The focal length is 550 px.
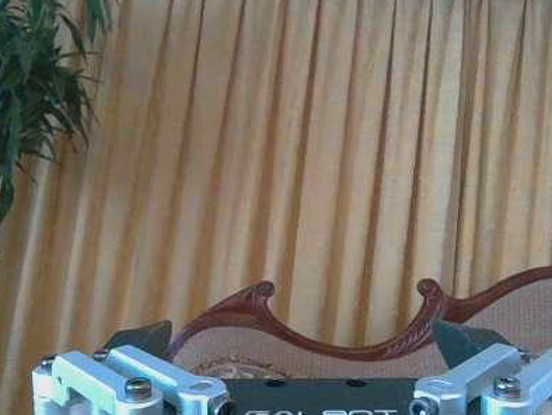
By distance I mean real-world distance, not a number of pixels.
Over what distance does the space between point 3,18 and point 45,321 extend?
1287 mm

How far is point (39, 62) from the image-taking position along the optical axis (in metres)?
1.78

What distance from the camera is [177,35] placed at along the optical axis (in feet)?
8.16

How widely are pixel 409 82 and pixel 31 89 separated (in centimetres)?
154.9

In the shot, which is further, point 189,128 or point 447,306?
point 189,128

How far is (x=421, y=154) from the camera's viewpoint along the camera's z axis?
2.42 metres

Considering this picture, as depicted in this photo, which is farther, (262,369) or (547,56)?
(547,56)

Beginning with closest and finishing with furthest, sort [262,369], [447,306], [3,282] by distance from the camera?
[262,369] < [447,306] < [3,282]

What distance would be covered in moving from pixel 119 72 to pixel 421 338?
66.94 inches

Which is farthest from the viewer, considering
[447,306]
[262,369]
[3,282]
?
[3,282]

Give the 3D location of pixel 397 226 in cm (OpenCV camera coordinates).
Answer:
(52.2, 8.1, 238.4)

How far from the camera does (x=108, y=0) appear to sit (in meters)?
2.48

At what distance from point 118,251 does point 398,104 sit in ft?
4.58

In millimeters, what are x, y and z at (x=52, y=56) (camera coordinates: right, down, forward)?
(-750, -506, 1840)

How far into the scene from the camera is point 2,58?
1722mm

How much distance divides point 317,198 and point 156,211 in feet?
2.33

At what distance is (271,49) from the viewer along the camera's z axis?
97.76 inches

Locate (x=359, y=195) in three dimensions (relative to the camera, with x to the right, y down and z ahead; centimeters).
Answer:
(36.4, -5.3, 242.0)

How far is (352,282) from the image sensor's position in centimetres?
239.5

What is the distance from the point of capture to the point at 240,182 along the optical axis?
7.995 feet

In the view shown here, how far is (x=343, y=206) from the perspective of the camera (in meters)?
2.42

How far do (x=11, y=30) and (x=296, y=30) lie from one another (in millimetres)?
1212
